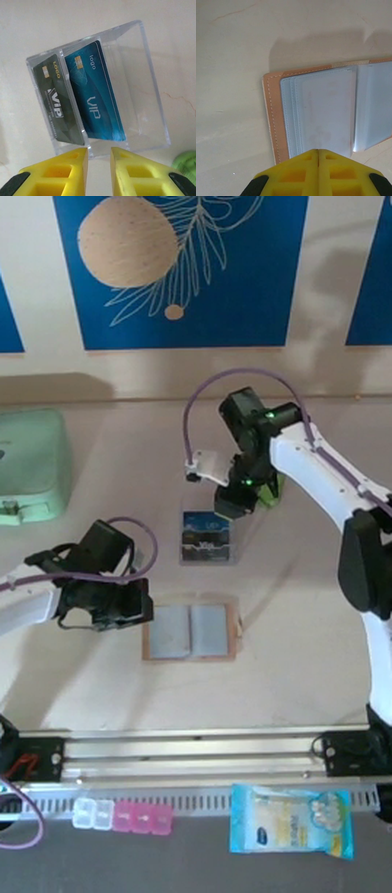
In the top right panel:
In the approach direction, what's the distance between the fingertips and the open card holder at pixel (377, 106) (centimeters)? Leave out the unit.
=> 8.2
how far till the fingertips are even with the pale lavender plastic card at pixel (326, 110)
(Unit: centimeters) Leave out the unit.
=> 5.1
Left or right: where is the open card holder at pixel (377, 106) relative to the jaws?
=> right
